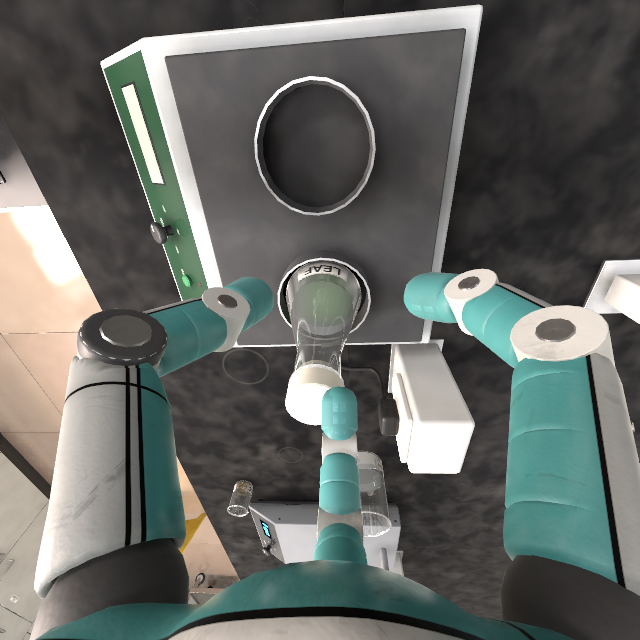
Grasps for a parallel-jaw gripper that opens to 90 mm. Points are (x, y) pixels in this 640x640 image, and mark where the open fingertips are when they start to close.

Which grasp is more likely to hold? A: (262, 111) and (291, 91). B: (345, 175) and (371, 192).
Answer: B

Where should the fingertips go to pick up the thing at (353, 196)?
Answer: [[264, 85], [288, 117]]

